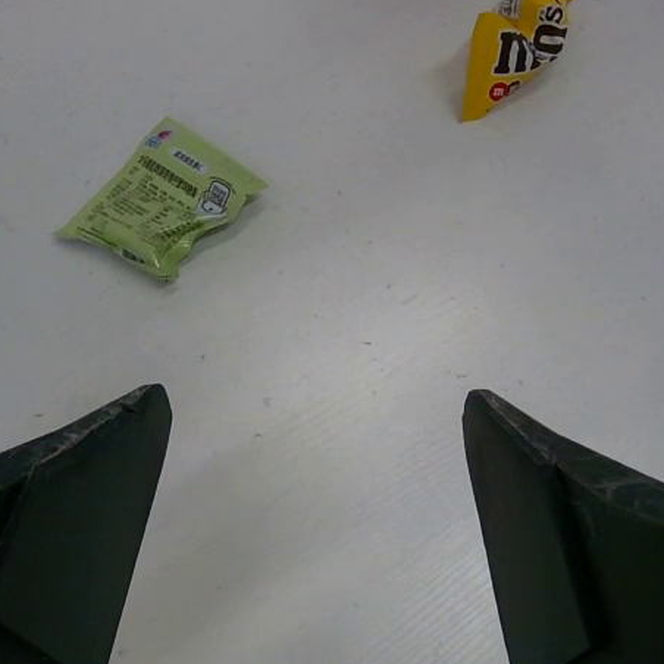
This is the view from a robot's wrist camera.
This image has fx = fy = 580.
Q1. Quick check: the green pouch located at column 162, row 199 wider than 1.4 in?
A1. yes

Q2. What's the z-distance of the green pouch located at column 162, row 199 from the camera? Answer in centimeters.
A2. 35.3 cm

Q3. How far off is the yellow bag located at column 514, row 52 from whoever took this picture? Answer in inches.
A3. 13.9 in

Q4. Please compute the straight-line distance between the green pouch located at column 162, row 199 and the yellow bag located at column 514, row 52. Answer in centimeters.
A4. 23.5 cm

